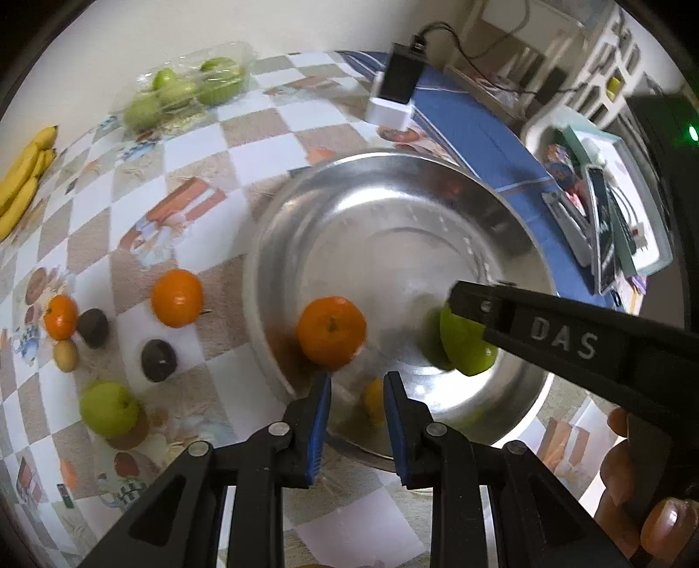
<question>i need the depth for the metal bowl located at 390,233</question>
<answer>Around 20.2 cm.</answer>
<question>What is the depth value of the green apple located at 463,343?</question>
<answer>Around 15.3 cm.</answer>
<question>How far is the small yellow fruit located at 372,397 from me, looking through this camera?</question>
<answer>Around 14.9 cm.</answer>
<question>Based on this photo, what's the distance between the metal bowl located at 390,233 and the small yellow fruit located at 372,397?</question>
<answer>Around 12.3 cm.</answer>
